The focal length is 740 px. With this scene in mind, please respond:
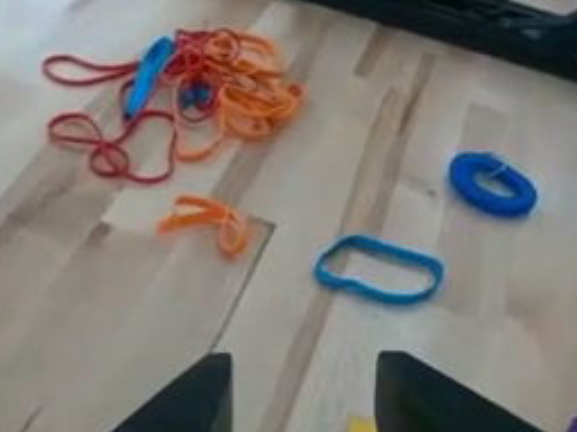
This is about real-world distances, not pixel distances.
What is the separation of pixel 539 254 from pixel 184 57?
10.07 inches

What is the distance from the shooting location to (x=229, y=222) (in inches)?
15.86

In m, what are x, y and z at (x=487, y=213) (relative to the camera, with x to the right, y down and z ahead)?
(0.120, -0.001, 0.454)

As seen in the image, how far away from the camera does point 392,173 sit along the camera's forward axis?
0.467 m

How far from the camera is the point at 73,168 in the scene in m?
0.416

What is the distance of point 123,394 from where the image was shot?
0.311 m

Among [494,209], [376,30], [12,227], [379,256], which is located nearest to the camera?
[12,227]

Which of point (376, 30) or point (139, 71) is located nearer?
point (139, 71)

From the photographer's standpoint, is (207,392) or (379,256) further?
(379,256)

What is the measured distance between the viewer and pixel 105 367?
0.319 meters

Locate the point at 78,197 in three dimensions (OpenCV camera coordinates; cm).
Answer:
(-11.7, -1.0, 39.8)

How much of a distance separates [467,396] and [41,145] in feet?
1.251

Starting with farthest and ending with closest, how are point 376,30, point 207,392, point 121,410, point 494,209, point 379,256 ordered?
point 376,30 → point 494,209 → point 379,256 → point 121,410 → point 207,392

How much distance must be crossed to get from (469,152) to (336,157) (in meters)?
0.089

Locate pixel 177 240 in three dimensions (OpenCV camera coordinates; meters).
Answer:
(-0.060, 0.013, 0.387)

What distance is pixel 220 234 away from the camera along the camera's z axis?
39.3 centimetres

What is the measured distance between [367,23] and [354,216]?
9.67 inches

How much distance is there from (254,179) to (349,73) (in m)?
0.154

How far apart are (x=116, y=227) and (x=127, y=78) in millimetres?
146

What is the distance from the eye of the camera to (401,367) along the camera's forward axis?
0.100 metres

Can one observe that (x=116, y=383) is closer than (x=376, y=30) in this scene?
Yes

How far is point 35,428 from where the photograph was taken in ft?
0.954

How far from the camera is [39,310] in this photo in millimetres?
336
